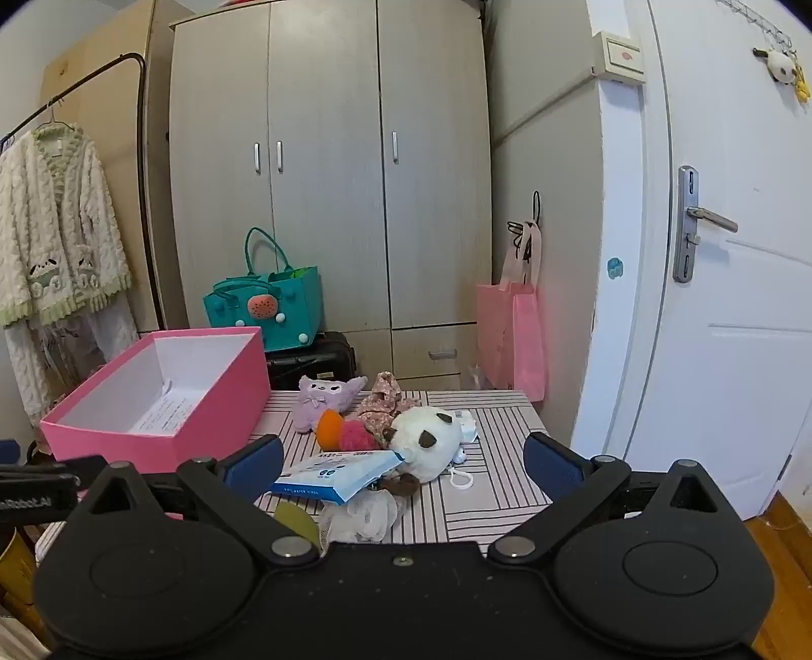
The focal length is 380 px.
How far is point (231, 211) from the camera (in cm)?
104.6
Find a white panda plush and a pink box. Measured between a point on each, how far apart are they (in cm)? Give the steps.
White panda plush: at (427, 436), depth ≈ 36.6 cm
Pink box: at (181, 395), depth ≈ 54.3 cm
Difference in the image plane ≈ 38.5 cm
Depth difference = 54.3 - 36.6 = 17.7 cm
Distance = sqrt(difference in the image plane^2 + depth difference^2) = sqrt(38.5^2 + 17.7^2) = 42.4 cm
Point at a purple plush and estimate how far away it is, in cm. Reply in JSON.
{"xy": [317, 395], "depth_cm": 49.6}
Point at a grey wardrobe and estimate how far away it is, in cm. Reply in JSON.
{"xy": [331, 125], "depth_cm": 99.0}
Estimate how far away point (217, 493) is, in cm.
7.0
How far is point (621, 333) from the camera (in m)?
0.619
